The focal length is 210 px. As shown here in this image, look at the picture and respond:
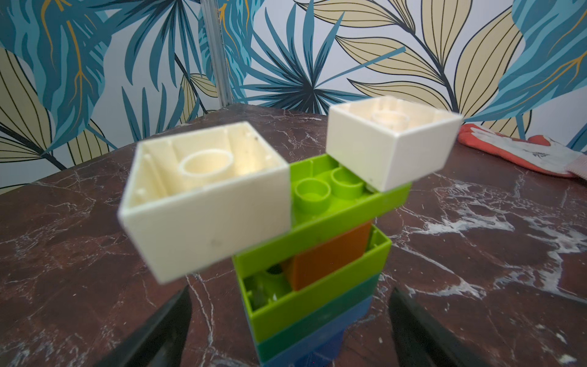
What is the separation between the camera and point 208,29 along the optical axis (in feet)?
2.003

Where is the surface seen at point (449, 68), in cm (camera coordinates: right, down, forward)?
(33.2, -21.4, 42.3)

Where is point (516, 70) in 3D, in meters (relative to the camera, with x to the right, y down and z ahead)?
(0.423, -0.190, 0.382)

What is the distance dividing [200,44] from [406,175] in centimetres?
71.7

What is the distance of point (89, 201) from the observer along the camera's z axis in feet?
0.914

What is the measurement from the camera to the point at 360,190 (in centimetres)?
7.9

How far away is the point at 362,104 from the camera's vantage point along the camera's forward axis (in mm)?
82

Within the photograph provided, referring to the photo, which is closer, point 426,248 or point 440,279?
point 440,279

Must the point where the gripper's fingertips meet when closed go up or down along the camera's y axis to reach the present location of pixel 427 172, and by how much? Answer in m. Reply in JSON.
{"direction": "up", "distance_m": 0.053}

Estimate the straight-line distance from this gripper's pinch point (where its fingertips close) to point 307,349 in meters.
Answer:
0.038

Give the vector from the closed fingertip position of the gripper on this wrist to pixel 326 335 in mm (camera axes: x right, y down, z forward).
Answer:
(20, 27, 16)

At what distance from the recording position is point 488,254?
0.199 m

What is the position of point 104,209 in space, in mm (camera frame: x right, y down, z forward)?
(-236, 35, 264)

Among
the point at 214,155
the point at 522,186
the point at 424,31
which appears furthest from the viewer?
the point at 424,31

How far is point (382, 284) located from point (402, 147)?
153mm

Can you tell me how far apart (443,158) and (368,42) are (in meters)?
0.500

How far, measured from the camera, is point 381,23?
443mm

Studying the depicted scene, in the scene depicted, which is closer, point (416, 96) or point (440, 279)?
point (440, 279)

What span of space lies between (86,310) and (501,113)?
0.682m

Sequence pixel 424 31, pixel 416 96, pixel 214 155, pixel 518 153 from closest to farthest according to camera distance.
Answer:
pixel 214 155
pixel 518 153
pixel 424 31
pixel 416 96

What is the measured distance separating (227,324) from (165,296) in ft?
0.200

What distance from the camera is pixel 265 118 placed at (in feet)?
1.762

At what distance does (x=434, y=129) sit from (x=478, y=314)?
0.567 feet

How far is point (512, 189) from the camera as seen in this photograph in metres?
0.280

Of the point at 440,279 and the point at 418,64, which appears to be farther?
the point at 418,64

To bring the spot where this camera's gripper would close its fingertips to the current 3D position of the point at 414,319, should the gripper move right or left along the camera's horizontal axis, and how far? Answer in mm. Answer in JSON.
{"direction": "right", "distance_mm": 46}

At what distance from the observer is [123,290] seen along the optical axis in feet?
0.587
